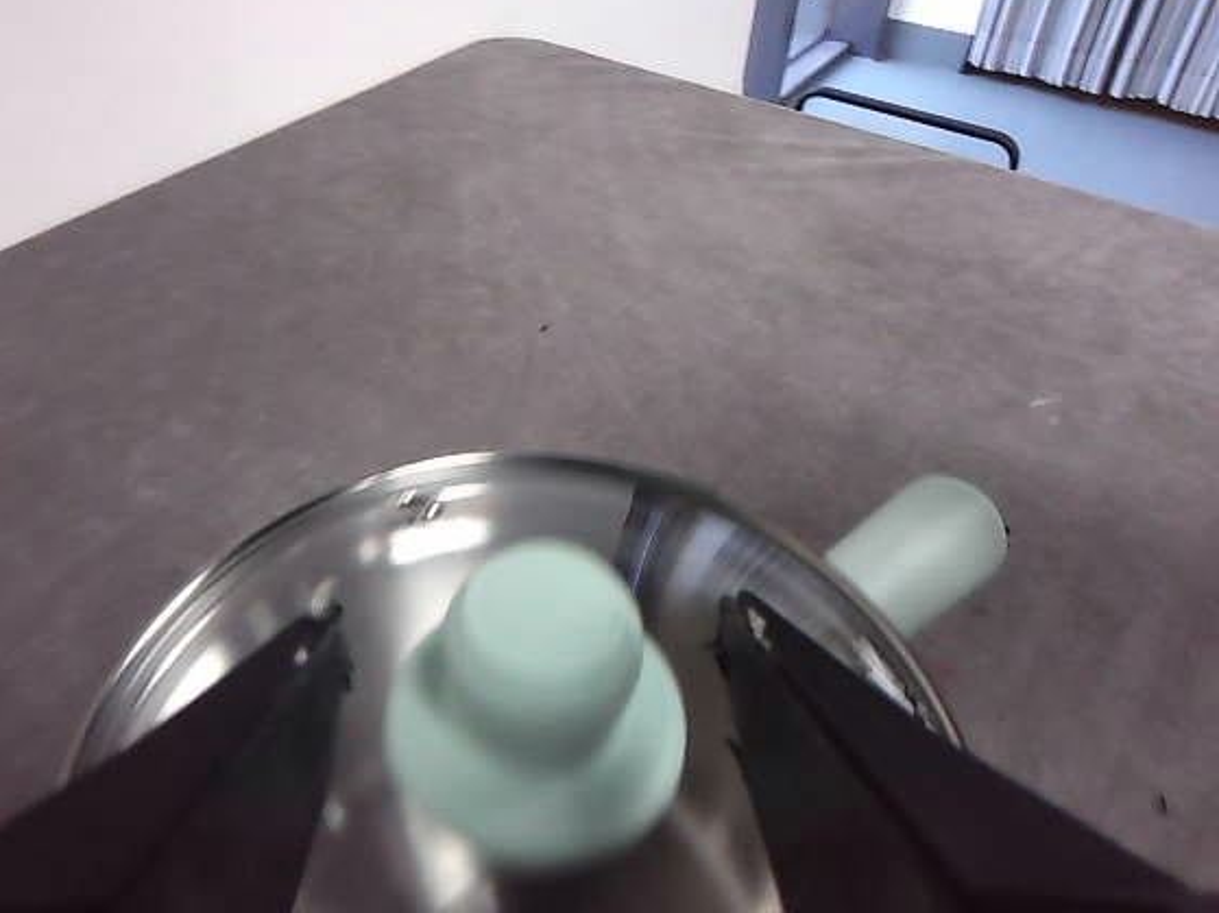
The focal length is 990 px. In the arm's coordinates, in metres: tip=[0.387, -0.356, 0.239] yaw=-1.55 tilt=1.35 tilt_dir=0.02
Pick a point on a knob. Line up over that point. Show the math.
Knob: at (544, 707)
Where the gripper would land: (539, 705)
Gap right in the image ~ 0.000 m
Gap up in the image ~ 0.001 m
Image right, in the arm's axes = (cos(yaw), sin(yaw)) = (cos(-1.55), sin(-1.55)) = (0.021, -1.000)
Image up, in the arm's axes = (-sin(yaw), cos(yaw)) = (1.000, 0.021)
Move = gap right * image right + gap up * image up = 0.000 * (0.021, -1.000) + 0.001 * (1.000, 0.021) = (0.001, 0.000) m
Target = tip + move = (0.387, -0.356) + (0.001, 0.000) = (0.388, -0.356) m
Distance to move = sqrt(0.001**2 + 0.000**2) = 0.001 m
Lined up before moving (within 0.02 m)? 0.001 < 0.02, so yes
